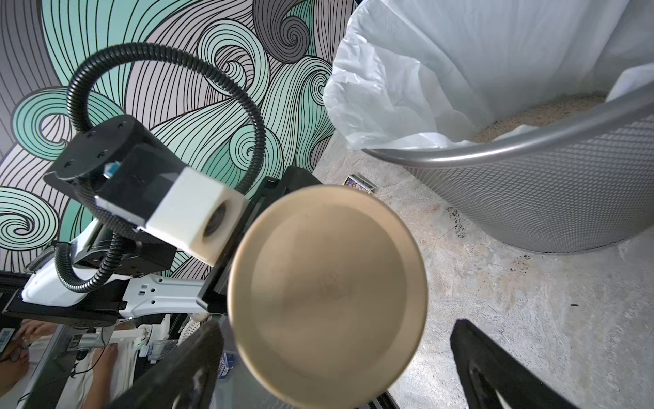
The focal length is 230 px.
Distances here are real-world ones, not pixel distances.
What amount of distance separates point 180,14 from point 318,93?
1.255 feet

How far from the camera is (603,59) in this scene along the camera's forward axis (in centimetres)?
23.6

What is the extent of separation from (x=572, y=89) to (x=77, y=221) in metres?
0.953

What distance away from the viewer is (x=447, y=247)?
1.227 ft

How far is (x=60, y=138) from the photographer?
47.7cm

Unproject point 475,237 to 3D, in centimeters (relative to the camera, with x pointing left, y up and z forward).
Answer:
(-21.7, -5.0, 35.1)

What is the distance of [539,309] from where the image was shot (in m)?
0.275

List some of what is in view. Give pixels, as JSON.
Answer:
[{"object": "mesh bin", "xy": [496, 150]}]

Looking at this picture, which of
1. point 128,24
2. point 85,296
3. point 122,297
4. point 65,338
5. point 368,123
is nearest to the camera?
point 368,123

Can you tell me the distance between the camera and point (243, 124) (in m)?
0.665

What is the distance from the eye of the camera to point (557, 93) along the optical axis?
0.314 m

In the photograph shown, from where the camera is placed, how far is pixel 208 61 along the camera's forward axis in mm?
571

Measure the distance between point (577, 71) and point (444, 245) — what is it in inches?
10.13

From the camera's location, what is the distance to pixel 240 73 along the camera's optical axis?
0.616m

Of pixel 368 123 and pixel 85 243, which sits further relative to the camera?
pixel 85 243

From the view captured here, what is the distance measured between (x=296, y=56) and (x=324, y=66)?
0.306 feet

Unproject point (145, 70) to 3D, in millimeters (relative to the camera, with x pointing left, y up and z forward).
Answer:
(426, 279, 519)

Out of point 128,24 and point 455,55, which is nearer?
point 455,55
